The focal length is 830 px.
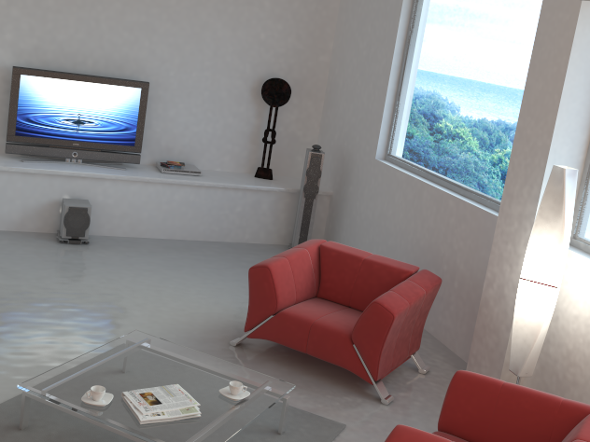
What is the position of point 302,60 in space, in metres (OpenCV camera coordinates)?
(0.09, -1.81, 9.25)

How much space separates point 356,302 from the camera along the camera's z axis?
6.29m

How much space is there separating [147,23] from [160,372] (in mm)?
4770

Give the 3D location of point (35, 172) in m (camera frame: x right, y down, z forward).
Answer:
(-2.51, -0.47, 7.93)

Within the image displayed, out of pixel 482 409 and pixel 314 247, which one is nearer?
pixel 482 409

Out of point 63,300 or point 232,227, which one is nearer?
point 63,300

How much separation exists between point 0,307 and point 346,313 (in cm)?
258

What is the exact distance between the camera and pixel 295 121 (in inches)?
371

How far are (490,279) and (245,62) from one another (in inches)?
165

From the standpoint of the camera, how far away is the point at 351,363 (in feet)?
18.6

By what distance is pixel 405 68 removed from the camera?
7982 millimetres

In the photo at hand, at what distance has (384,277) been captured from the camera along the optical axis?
623 cm

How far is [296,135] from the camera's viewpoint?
31.1 ft

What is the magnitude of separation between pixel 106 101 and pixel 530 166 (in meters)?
4.54

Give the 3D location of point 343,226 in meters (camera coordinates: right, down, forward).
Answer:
(0.51, 0.05, 8.82)

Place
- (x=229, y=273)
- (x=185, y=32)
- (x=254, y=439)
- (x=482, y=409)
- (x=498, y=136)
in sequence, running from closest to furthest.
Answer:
1. (x=482, y=409)
2. (x=254, y=439)
3. (x=498, y=136)
4. (x=229, y=273)
5. (x=185, y=32)

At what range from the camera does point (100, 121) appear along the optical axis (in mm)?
8417

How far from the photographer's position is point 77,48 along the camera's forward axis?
8.36m

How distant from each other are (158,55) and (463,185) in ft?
11.9

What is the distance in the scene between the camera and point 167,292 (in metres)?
7.08

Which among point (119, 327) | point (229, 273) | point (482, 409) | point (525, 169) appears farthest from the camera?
point (229, 273)

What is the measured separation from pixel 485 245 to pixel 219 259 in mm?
2855

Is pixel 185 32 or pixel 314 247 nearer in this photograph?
pixel 314 247
